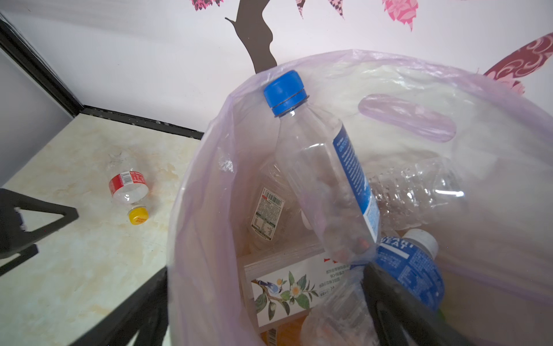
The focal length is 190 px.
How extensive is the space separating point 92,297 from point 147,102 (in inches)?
16.24

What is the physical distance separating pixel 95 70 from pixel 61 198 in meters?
0.290

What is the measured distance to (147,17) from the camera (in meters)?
0.348

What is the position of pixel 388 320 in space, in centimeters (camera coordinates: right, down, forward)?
(5.0, 6.1, 8.2)

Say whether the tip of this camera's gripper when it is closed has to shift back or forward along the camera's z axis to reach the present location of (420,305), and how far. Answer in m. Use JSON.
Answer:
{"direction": "back", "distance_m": 0.028}

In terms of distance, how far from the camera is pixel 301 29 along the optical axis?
31.1 centimetres

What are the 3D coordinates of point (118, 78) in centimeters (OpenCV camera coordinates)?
(-37.1, -20.1, 47.5)

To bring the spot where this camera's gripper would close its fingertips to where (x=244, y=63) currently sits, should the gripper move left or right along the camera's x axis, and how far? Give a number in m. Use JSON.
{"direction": "left", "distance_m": 0.050}

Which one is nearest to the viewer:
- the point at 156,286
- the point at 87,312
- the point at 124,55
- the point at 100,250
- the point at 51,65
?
the point at 156,286

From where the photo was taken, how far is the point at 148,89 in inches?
18.95

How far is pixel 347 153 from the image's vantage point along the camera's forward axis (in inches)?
5.22

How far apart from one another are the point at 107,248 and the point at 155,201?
11.2 centimetres

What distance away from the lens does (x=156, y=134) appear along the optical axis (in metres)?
0.524

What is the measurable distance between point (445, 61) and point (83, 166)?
29.91 inches

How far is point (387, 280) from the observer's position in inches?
3.15

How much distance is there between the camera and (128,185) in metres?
0.377

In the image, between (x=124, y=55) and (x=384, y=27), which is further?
(x=124, y=55)

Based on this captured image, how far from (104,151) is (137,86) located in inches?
6.95

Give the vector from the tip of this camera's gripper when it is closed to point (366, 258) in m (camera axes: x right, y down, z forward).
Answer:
(0.071, 0.012, 0.047)

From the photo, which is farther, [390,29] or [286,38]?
[286,38]

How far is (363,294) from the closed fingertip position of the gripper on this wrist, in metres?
0.075

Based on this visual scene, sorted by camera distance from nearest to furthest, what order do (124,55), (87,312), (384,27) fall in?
(384,27) < (87,312) < (124,55)

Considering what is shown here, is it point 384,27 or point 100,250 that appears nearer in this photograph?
point 384,27

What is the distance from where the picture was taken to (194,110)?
1.644 feet

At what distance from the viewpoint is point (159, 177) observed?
456mm

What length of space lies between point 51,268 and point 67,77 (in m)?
0.443

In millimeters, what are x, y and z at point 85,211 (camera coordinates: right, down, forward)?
(-390, 91, 410)
